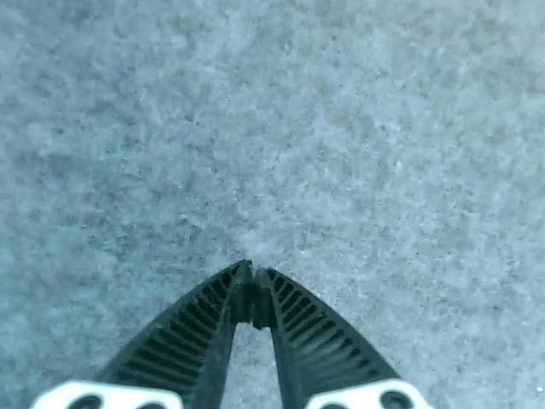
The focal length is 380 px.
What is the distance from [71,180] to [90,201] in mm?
10

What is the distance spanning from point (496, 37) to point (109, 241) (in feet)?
0.565

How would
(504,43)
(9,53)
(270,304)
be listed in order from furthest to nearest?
(504,43) > (9,53) > (270,304)

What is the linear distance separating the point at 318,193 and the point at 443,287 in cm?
5.8

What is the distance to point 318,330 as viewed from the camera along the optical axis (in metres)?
0.096

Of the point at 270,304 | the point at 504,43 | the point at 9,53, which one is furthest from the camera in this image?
the point at 504,43

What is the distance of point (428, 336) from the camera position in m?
0.140

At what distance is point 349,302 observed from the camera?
0.454 feet

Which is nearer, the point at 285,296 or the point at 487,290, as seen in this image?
the point at 285,296

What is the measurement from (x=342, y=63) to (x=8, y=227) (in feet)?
0.436

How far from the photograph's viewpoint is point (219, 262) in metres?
0.135

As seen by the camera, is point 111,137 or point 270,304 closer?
point 270,304

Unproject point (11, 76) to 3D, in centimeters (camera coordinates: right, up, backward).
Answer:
(-9.6, 4.5, -13.5)

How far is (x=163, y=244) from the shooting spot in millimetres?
134

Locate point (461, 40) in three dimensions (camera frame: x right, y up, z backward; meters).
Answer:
(0.073, 0.067, -0.158)

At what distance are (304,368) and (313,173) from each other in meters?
0.075

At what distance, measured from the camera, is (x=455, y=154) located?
0.150 metres

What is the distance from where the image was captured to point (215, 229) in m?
0.136

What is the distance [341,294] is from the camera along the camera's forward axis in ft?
0.454

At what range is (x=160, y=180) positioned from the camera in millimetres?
136

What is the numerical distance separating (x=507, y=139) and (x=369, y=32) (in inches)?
2.75

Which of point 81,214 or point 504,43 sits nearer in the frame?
point 81,214

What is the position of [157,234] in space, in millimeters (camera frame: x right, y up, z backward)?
(-43, -10, -134)
